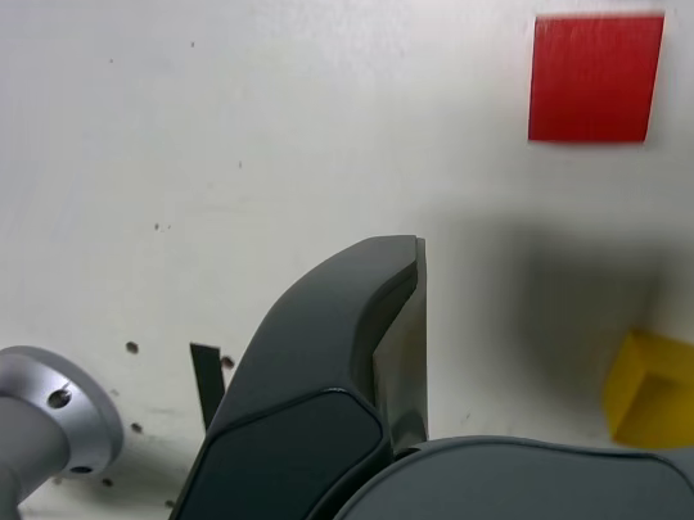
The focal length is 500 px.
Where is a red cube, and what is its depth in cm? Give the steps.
Pixel: (595, 60)
Edges: (532, 73), (654, 81)
Span in the image = √((654 − 532)² + (81 − 73)²) = 122 px
True span ≈ 4.5 cm
Depth = focal length × true span / span in the image = 500 × 4.5 / 122 = 18.4 cm
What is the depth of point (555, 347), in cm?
25.3
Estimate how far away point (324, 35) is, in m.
0.21
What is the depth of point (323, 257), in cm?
25.6
